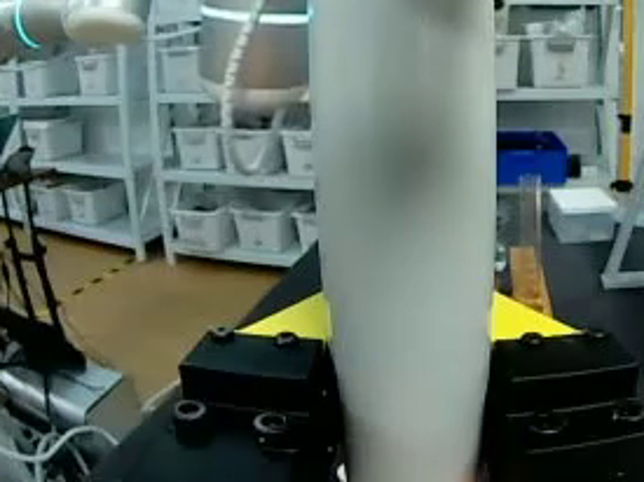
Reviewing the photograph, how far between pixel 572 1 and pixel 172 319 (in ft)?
7.405

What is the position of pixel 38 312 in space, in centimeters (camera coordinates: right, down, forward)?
(-142.8, 44.6, 219.9)

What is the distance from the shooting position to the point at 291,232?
2.616 metres

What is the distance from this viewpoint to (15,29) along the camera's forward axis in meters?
0.736

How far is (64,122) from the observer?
9.986 ft

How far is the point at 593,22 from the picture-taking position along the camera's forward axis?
79.10 inches

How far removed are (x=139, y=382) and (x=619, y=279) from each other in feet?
5.381

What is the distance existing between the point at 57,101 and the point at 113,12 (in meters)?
2.574

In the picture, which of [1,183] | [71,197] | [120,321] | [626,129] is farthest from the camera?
[71,197]

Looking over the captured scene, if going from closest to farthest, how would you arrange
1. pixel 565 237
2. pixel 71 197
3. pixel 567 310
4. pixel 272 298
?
pixel 567 310 < pixel 272 298 < pixel 565 237 < pixel 71 197

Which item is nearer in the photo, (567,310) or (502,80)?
(567,310)

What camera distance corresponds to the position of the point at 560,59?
5.882 feet

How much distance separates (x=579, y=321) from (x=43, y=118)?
3.722 meters

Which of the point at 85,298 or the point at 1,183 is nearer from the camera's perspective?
the point at 1,183

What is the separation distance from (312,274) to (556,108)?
215.1 cm

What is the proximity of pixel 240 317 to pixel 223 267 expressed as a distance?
1.938ft

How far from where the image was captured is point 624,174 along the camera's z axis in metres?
1.808

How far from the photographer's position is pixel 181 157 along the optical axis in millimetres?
2701

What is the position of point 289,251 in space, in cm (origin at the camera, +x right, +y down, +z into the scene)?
(-17.2, 5.8, 260.0)

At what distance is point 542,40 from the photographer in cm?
178.1

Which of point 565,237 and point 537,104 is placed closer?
point 565,237

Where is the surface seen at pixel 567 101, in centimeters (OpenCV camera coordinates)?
(130.6, -70.6, 232.1)

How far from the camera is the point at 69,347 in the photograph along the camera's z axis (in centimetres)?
118.9
